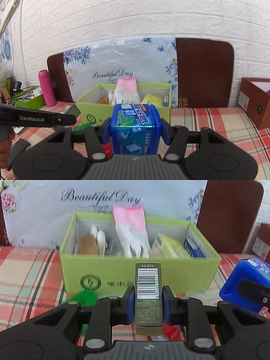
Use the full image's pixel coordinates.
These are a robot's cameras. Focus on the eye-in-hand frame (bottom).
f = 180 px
Before I do anything, I need to know how wide the barcode at (149, 295) is. Approximately 0.016 metres
When you look at this photo, can you tell me which of the two, the blue container at (238, 275) or the light-green open box at (191, 275), is positioned farther away from the camera that took it? The light-green open box
Who's closer to the camera, the barcode at (149, 295) or the small green box at (84, 296)? The barcode
